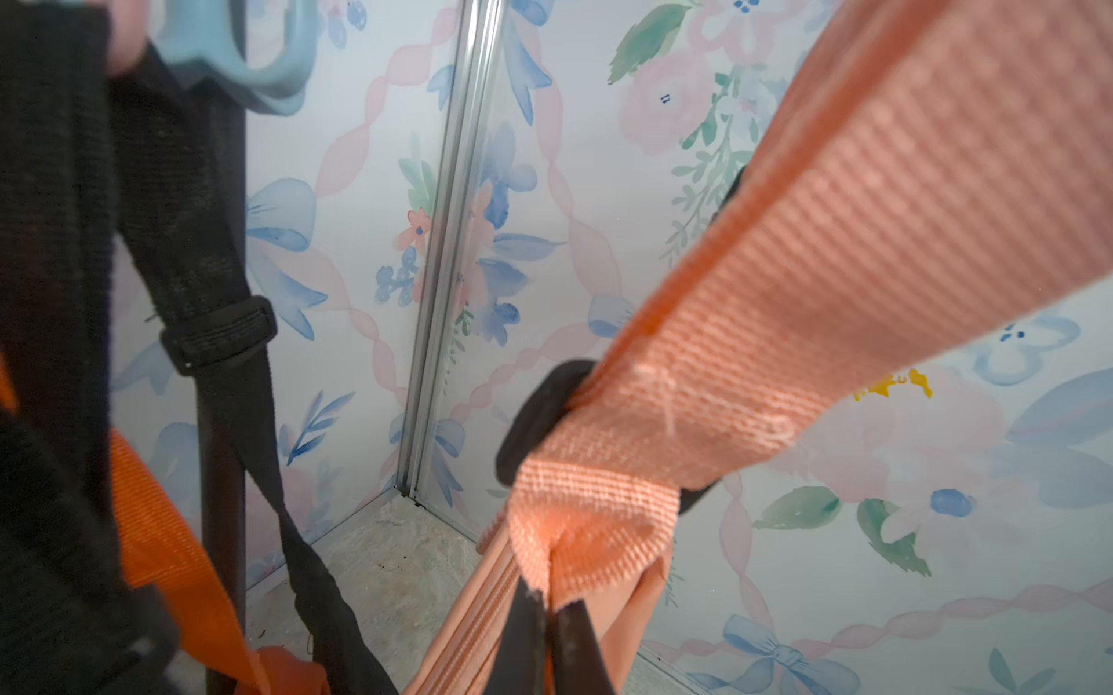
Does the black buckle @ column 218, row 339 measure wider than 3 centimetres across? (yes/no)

no

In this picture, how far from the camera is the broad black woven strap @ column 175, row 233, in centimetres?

10.9 centimetres

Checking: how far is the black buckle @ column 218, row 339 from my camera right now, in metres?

0.128 metres

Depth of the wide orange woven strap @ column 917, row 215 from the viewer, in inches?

1.8 inches

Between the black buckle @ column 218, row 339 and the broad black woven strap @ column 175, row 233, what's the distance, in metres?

0.033 metres

